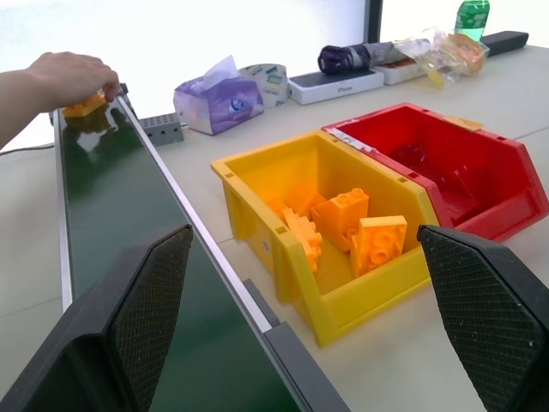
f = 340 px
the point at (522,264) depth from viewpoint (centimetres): 7.1
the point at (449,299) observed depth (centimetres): 8.8
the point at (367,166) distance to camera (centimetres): 29.0
